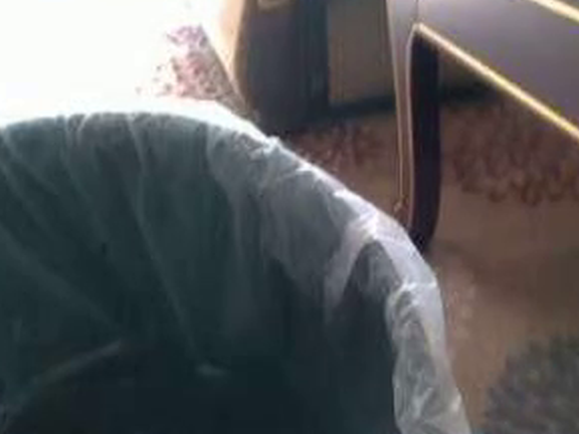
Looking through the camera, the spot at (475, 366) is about 89 cm away.
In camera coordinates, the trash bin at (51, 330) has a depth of 25 cm.
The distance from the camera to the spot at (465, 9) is 89 cm.
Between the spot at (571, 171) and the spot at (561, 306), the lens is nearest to the spot at (561, 306).
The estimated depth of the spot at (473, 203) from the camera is 125 cm.
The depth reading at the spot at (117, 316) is 25 cm.
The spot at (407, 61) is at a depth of 104 cm.
